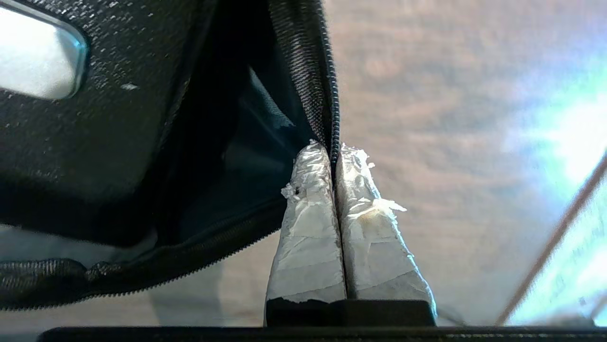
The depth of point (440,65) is 25.8 cm.
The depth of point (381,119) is 27.2 cm.
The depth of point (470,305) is 53.1 cm.
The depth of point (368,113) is 26.5 cm.
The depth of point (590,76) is 30.8 cm.
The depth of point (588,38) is 28.1 cm.
